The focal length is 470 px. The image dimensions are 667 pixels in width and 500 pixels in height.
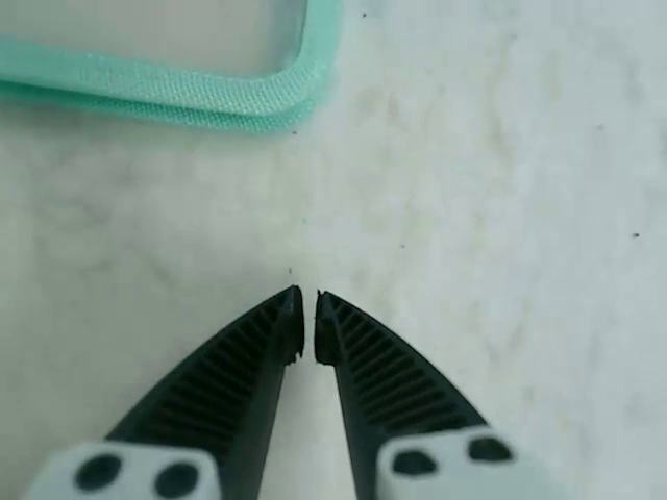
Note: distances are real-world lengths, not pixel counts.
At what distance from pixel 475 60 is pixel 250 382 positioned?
157 mm

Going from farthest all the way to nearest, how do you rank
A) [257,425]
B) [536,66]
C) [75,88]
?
[536,66] → [75,88] → [257,425]

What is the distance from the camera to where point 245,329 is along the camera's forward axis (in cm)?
11.9

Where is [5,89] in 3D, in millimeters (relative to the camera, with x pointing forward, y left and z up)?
(152, 110, 52)

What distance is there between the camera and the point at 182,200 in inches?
6.41

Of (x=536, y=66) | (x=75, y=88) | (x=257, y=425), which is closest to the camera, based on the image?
(x=257, y=425)

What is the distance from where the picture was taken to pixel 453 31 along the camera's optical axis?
19.0cm

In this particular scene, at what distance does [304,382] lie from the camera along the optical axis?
0.163 meters

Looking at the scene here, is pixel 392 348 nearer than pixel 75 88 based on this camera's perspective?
Yes

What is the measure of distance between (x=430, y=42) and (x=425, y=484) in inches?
6.55

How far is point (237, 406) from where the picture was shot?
0.312 ft

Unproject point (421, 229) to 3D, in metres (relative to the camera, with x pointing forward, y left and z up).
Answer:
(0.182, -0.030, 0.008)

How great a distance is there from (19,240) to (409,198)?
136mm

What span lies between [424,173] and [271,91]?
0.065 m

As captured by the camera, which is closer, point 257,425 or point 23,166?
point 257,425

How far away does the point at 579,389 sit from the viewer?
190mm

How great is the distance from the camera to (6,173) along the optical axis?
0.154 meters

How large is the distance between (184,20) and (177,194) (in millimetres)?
62

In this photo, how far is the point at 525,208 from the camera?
0.192 metres

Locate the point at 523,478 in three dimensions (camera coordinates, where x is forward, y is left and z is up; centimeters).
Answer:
(7.5, -2.8, -3.6)

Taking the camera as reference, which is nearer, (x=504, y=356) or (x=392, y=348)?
(x=392, y=348)

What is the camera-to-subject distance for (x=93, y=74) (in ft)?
0.500

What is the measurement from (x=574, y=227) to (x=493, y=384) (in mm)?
72
